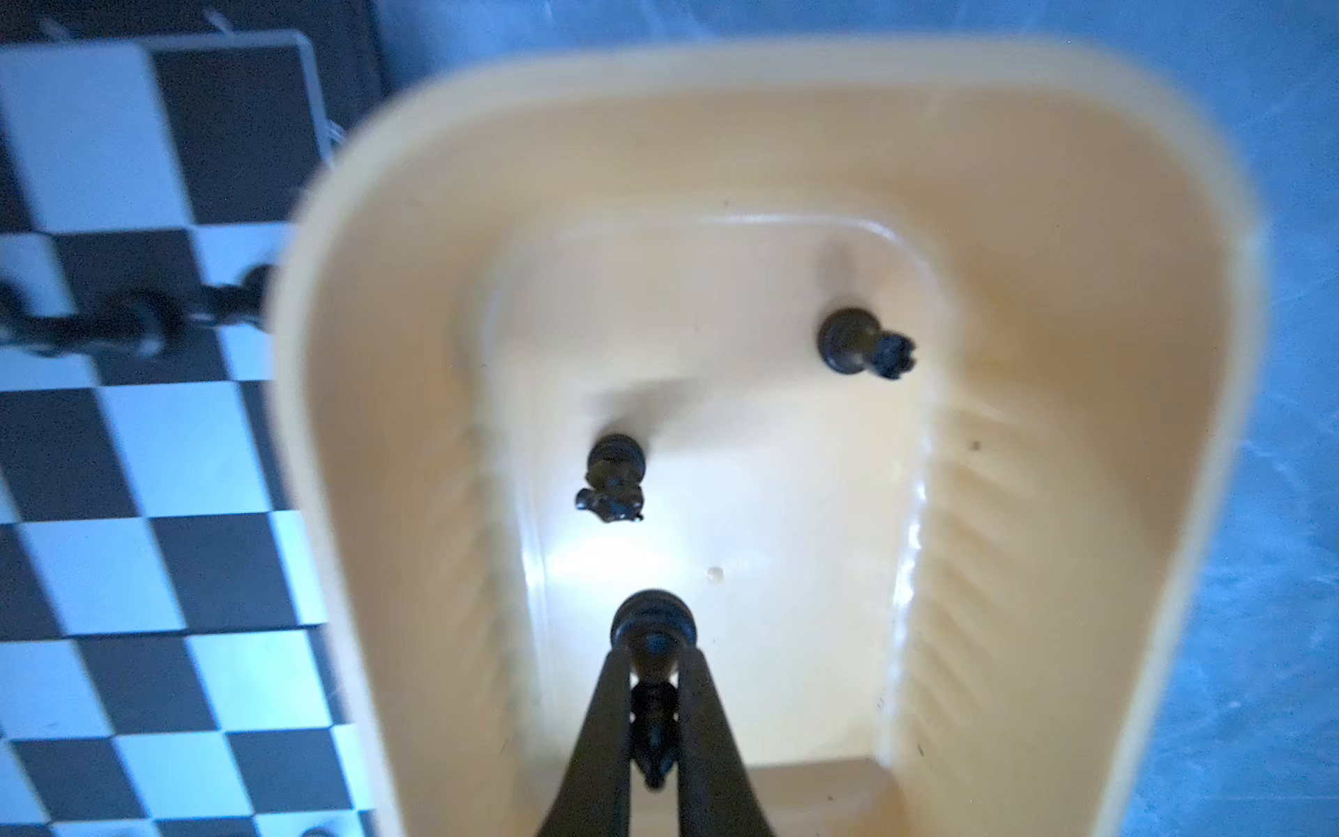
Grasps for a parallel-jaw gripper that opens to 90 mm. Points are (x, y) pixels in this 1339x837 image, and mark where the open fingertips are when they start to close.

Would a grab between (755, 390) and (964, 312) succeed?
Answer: No

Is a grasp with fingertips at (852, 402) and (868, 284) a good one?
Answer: Yes

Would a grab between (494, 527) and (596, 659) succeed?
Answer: No

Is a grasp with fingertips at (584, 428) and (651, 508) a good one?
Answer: Yes

